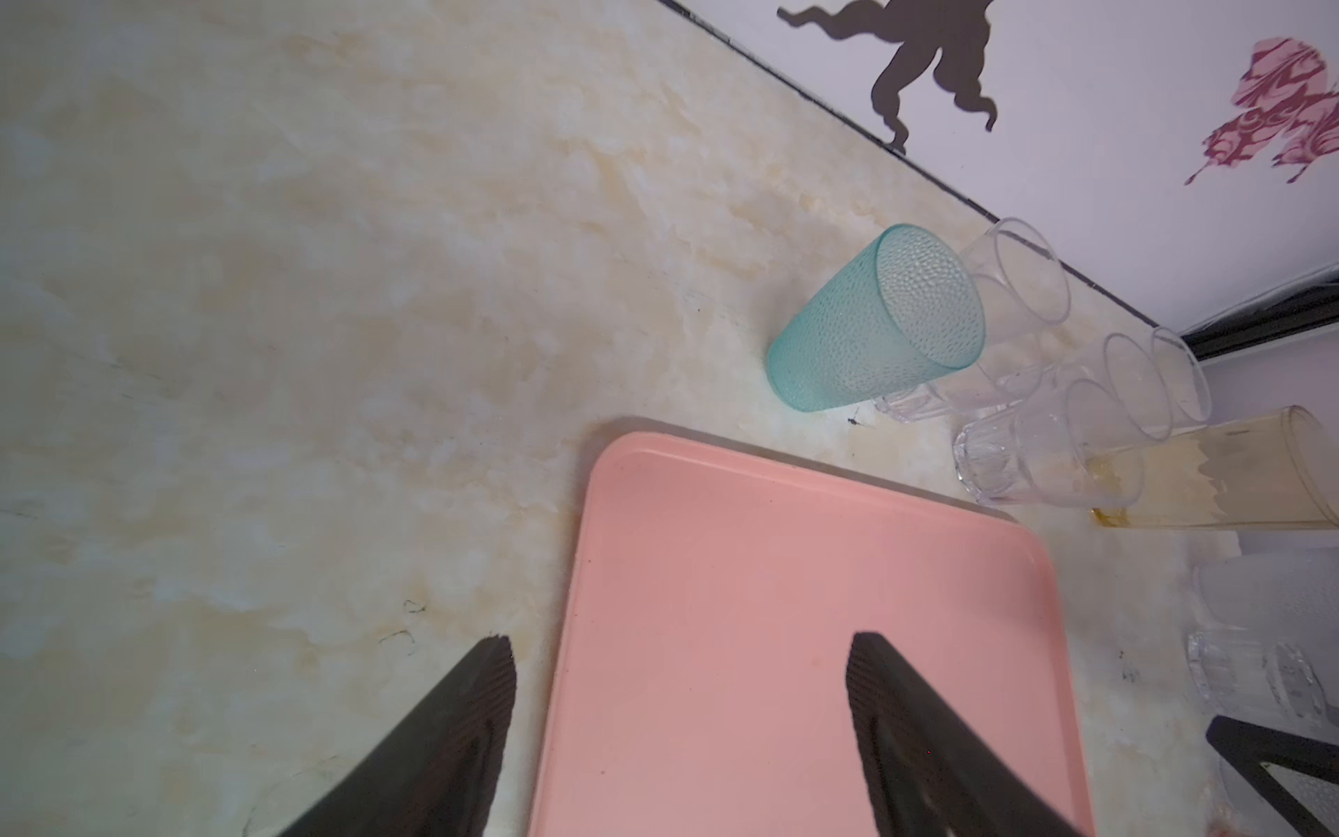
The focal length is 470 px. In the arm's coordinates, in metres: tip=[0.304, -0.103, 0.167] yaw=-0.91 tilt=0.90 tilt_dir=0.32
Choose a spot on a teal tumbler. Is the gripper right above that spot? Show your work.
Teal tumbler: pixel (890, 326)
Spot straight below the gripper: (547, 622)
Error right in the image ≈ 0.137 m
Error up in the image ≈ 0.125 m
Image right, in the arm's axes = (cos(yaw), sin(yaw)) = (cos(-0.91), sin(-0.91)) = (0.614, -0.790)
Image up, in the arm's axes = (-sin(yaw), cos(yaw)) = (0.790, 0.614)
Move = error right × image right + error up × image up = 0.137 × (0.614, -0.790) + 0.125 × (0.790, 0.614) = (0.183, -0.031) m
New position = tip + move = (0.304, -0.103) + (0.183, -0.031) = (0.487, -0.134) m
Distance to move = √(0.183² + (-0.031)²) = 0.186 m
Lined up (within 0.02 m)? 0.186 ≥ 0.02, so no
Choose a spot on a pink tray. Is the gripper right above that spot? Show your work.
Pink tray: pixel (741, 559)
Spot straight below the gripper: (547, 622)
Error right in the image ≈ 0.111 m
Error up in the image ≈ 0.029 m
Image right, in the arm's axes = (cos(yaw), sin(yaw)) = (cos(-0.91), sin(-0.91)) = (0.614, -0.790)
Image up, in the arm's axes = (-sin(yaw), cos(yaw)) = (0.790, 0.614)
Move = error right × image right + error up × image up = 0.111 × (0.614, -0.790) + 0.029 × (0.790, 0.614) = (0.091, -0.070) m
New position = tip + move = (0.304, -0.103) + (0.091, -0.070) = (0.395, -0.173) m
Distance to move = √(0.091² + (-0.070)²) = 0.115 m
Lined up (within 0.02 m)? 0.115 ≥ 0.02, so no
